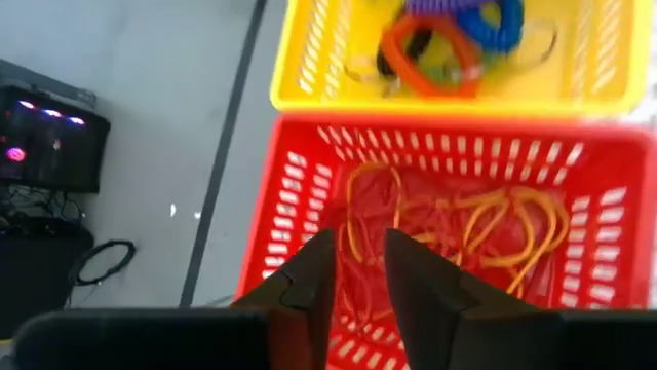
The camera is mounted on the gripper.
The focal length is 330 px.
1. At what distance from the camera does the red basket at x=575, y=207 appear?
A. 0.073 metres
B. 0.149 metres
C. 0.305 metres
B.
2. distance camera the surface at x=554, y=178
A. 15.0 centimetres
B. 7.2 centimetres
A.
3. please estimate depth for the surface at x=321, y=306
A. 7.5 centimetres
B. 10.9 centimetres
A.
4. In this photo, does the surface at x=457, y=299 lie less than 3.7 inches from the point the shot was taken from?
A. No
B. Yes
B.
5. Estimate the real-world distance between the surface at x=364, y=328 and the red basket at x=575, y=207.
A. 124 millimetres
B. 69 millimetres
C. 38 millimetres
A.
